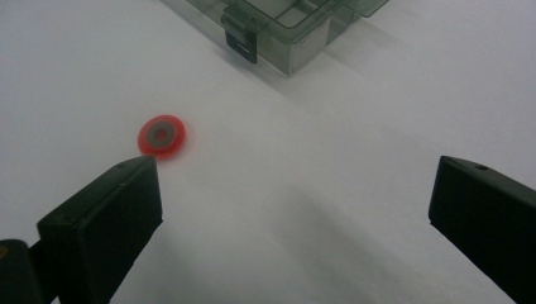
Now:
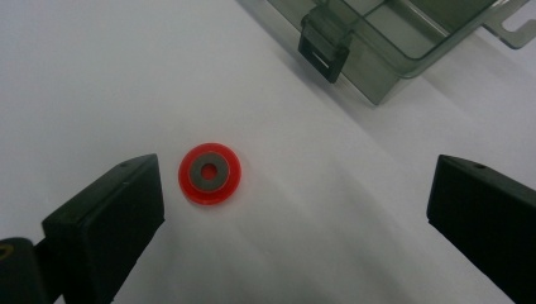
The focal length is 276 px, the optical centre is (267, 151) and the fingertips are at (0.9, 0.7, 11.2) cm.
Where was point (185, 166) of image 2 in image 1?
[142, 133]
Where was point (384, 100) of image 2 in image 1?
[292, 69]
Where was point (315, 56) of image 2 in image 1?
[239, 46]
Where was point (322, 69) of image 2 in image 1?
[246, 54]
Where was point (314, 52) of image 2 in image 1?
[238, 43]
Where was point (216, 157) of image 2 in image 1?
[166, 124]
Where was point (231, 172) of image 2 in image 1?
[178, 134]
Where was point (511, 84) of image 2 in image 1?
[390, 50]
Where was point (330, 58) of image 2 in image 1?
[244, 43]
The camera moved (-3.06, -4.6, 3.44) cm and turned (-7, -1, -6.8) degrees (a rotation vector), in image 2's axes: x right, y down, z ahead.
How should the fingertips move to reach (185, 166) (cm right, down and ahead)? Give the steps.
Same point in image 1: (142, 133)
Lens distortion: small
With the camera's turn undone = (142, 133) rotated by (7, 1, 6.8) degrees = (151, 84)
Shift in y = 84 - 166 = -82 px
Pixels from centre = 84 - 151 = -67 px
Depth = (focal length · move down - pixels from centre · move ahead) / shift = (276 · (-4.6) - (-67) · 3.44) / (-82) = (-1269.6 - (-230.48)) / (-82) = -1039.12 / (-82) = 12.7 cm
Right of the camera = (x - centre x) · depth / focal length = (185 - 267) · 12.7 / 276 = -3.8 cm
Down from the camera = (y - centre y) · depth / focal length = (166 - 151) · 12.7 / 276 = 0.7 cm
From the fingertips = (right, down, depth) - fingertips = (-3.8, 0.7, 12.7) - (0.9, 0.7, 11.2) = (-4.7, 0.0, 1.5) cm
Between the fingers? maybe
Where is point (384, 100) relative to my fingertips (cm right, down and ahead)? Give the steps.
Same point in image 1: (292, 69)
Lens distortion: small
With the camera's turn undone = (292, 69) rotated by (7, 1, 6.8) degrees = (310, 35)
Shift in x = 310 - 384 = -74 px
Pixels from centre = 310 - 267 = 43 px
Depth = (focal length · move right - pixels from centre · move ahead) / shift = (276 · (-3.06) - 43 · 3.44) / (-74) = (-844.56 - 147.92) / (-74) = -992.48 / (-74) = 13.4 cm
Right of the camera = (x - centre x) · depth / focal length = (384 - 267) · 13.4 / 276 = 5.7 cm
Down from the camera = (y - centre y) · depth / focal length = (100 - 151) · 13.4 / 276 = -2.5 cm
From the fingertips = (right, down, depth) - fingertips = (5.7, -2.5, 13.4) - (0.9, 0.7, 11.2) = (4.8, -3.2, 2.2) cm
Between the fingers? no
